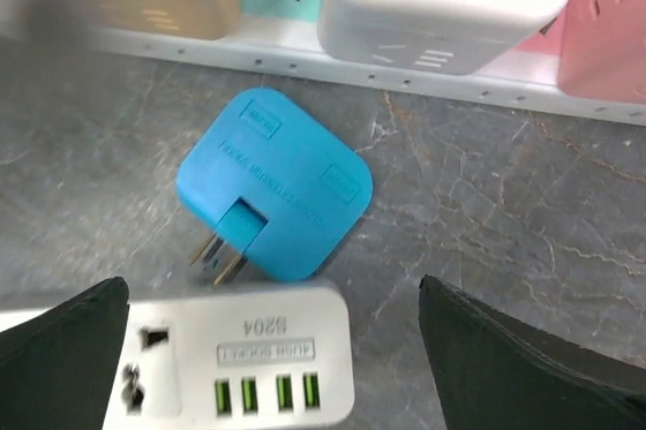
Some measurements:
**Question:** Counting the blue plug seen at (280, 178) and the long white power strip seen at (481, 83), how many lie further right in the image than the long white power strip seen at (481, 83): none or one?
A) one B) none
**Answer:** B)

**Question:** Suppose the small white strip seen at (252, 368) got nudged directly away from the long white power strip seen at (481, 83). Would it move to the left or right in the image?
A) right B) left
**Answer:** B)

